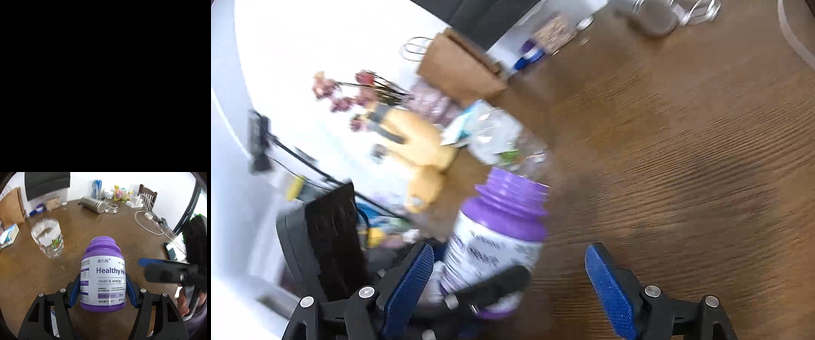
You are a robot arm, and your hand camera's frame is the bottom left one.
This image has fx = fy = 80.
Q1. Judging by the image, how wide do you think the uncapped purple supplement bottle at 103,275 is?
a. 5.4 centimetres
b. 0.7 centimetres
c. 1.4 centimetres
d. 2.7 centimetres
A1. a

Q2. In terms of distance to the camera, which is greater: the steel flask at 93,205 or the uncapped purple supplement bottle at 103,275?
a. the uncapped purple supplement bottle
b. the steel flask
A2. b

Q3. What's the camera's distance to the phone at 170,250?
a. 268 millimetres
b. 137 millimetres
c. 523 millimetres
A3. a

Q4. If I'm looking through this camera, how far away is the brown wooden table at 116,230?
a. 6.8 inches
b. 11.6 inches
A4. b

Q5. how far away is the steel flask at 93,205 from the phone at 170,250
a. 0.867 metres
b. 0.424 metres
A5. b

